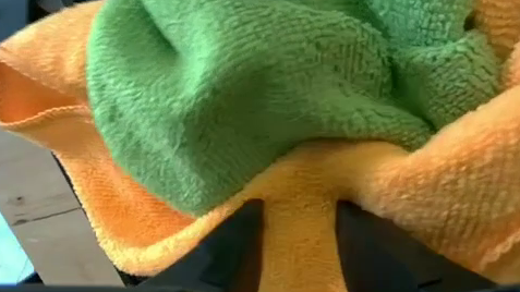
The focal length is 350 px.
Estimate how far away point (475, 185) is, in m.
0.074
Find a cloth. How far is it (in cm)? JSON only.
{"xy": [503, 177], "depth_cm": 7.2}
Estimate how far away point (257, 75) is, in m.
0.082
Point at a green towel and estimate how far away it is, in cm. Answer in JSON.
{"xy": [261, 55], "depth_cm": 7.9}
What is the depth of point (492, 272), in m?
0.082
